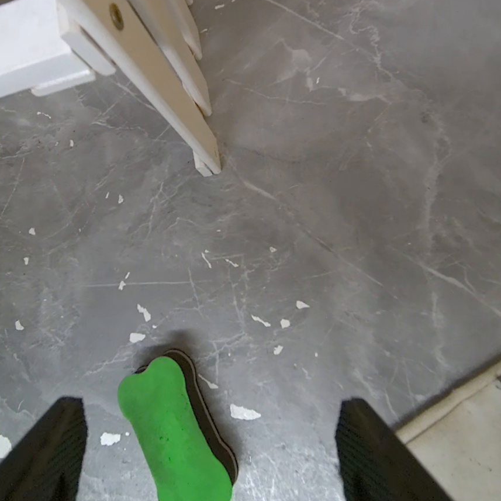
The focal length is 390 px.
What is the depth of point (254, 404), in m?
0.211
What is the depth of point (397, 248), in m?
0.207
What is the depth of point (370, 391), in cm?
19.9
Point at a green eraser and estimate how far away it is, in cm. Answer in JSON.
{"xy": [174, 429], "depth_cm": 19.8}
